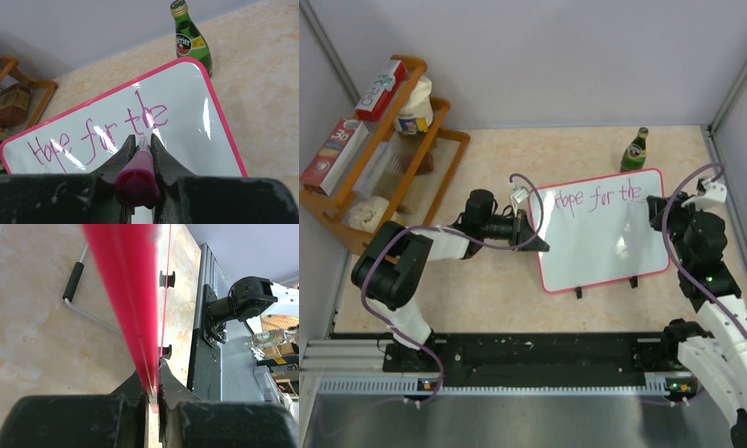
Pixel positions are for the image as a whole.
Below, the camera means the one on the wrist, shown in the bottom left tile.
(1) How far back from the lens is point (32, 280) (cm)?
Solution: 18.0 centimeters or so.
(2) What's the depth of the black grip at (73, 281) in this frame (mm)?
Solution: It's roughly 209 millimeters from the lens.
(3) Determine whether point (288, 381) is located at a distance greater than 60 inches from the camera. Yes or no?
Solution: yes
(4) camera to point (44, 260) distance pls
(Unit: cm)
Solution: About 19.4 centimeters.
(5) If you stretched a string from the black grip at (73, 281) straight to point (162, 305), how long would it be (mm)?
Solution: Estimated: 171 millimeters.
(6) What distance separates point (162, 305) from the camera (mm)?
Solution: I'd estimate 339 millimeters.
